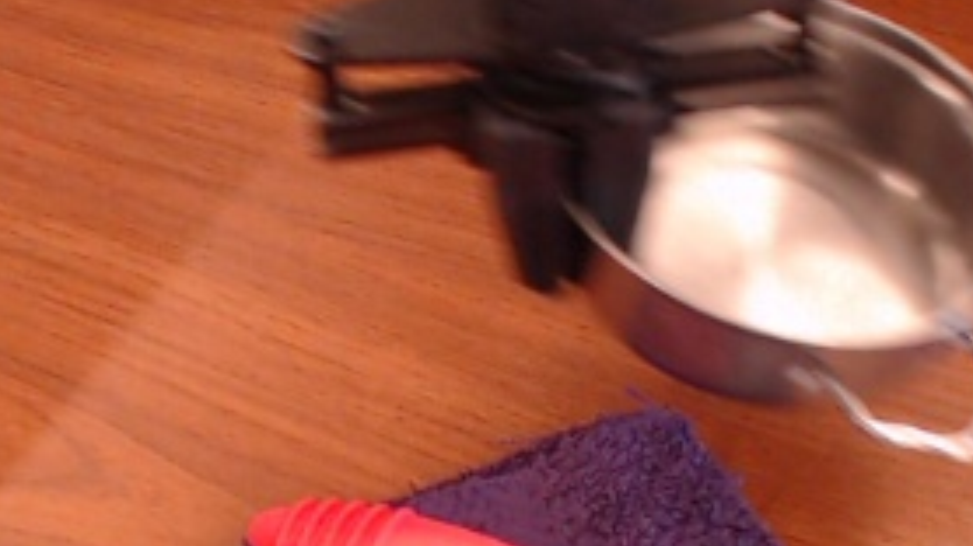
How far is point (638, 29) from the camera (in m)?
0.392
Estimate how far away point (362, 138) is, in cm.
41.3
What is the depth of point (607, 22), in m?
0.390
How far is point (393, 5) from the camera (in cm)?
40.3
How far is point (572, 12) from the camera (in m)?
0.387
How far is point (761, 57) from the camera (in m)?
0.412
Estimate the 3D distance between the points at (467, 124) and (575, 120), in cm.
2.1
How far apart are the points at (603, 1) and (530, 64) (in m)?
0.033
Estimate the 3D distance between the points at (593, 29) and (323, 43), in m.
0.050
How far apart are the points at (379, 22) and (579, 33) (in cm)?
3.8
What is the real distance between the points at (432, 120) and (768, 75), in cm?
6.6
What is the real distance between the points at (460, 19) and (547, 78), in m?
0.024
